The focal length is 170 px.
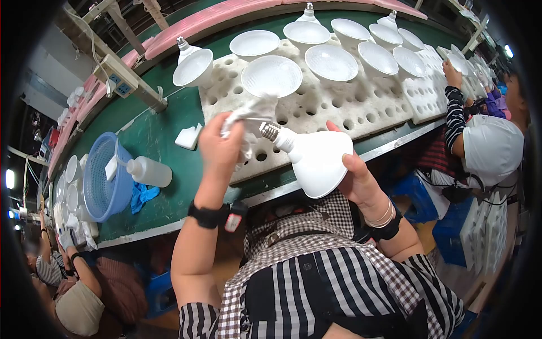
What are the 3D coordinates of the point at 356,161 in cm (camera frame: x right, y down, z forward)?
(11.3, -0.9, 20.8)

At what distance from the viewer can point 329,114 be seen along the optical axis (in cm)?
36.5

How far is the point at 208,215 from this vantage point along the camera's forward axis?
0.26m

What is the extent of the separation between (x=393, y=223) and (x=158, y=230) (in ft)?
1.79

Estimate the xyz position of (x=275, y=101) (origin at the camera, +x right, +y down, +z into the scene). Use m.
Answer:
(0.007, -0.116, 0.282)

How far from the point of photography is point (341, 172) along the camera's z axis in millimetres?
218

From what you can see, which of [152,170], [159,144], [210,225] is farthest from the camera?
[159,144]

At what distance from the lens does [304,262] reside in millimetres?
216

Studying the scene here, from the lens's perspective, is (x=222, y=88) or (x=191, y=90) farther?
(x=191, y=90)

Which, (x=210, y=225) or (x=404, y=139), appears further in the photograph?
(x=404, y=139)

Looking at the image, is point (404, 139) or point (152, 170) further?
point (404, 139)

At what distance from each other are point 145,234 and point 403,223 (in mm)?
630

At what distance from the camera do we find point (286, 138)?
23.9cm

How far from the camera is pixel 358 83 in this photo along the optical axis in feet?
1.24

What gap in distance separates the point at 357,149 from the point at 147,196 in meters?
0.57

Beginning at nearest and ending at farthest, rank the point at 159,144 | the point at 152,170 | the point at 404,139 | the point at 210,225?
the point at 210,225, the point at 152,170, the point at 404,139, the point at 159,144

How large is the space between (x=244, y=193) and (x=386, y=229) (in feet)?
1.00

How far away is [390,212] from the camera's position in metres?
0.24

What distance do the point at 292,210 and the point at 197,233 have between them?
0.35 meters

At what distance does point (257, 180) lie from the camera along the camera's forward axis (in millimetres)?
384

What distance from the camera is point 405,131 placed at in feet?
1.24

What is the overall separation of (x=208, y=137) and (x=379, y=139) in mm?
401

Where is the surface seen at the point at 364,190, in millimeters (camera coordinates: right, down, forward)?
(140, 33, 233)
